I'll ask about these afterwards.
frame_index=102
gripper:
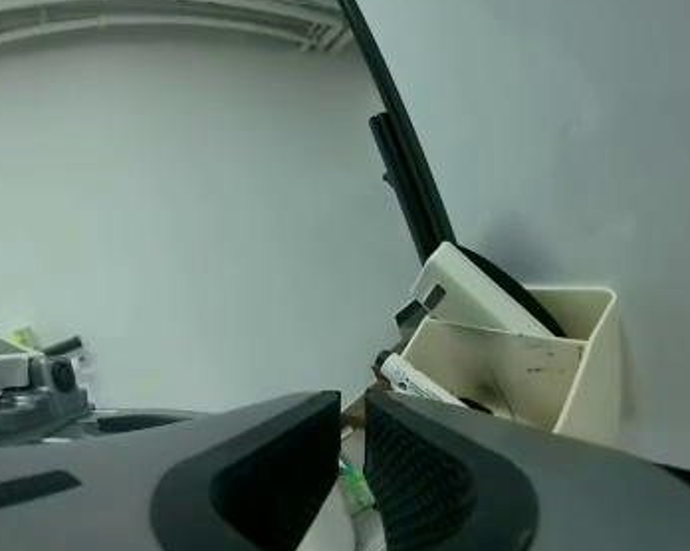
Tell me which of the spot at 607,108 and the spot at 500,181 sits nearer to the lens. spot at 607,108
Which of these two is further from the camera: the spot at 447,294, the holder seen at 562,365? spot at 447,294
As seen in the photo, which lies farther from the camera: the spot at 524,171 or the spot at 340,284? spot at 340,284
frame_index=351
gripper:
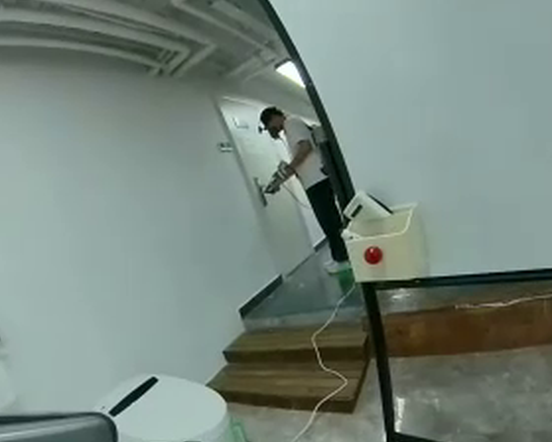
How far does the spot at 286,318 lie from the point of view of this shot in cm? 218.0
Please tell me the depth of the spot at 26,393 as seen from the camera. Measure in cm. 81.3
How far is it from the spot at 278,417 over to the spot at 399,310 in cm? 90.2
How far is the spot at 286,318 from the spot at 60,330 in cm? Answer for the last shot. 157.2
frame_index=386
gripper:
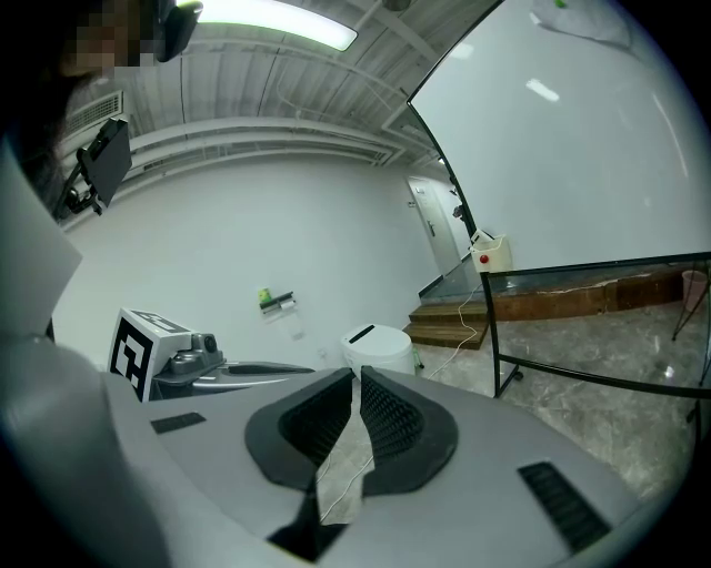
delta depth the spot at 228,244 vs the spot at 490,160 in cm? 75.6
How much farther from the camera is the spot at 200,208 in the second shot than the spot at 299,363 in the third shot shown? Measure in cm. 96.2
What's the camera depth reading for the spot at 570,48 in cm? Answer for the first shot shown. 10.4
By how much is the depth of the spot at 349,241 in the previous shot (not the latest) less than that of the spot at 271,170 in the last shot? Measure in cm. 87.6
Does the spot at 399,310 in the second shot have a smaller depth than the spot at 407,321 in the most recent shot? yes
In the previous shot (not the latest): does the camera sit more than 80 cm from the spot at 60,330 yes
